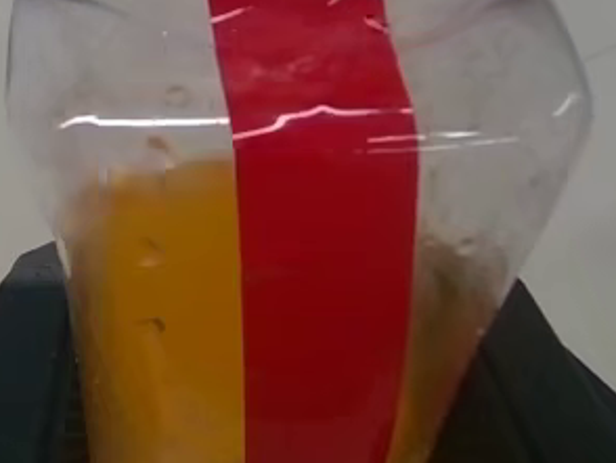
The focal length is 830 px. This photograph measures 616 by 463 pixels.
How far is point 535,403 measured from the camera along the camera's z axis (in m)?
0.066

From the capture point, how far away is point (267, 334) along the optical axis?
6.1cm

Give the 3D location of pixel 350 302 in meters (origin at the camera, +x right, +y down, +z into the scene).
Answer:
(0.003, 0.005, 0.061)

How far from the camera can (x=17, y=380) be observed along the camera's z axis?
0.063 metres

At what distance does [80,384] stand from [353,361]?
23 mm

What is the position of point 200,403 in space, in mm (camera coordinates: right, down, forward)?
(-8, 13, 63)

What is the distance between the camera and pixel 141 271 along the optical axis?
0.061m

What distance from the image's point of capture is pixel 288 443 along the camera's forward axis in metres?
0.065

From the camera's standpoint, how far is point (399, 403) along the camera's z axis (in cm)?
6.6

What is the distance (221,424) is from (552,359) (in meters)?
0.027

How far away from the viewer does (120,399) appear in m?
0.066

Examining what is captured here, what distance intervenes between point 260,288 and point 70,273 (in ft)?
0.059

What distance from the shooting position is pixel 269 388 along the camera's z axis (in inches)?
2.46

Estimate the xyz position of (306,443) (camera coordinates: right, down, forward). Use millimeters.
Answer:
(0, 16, 65)

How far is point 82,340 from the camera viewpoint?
6.7 cm
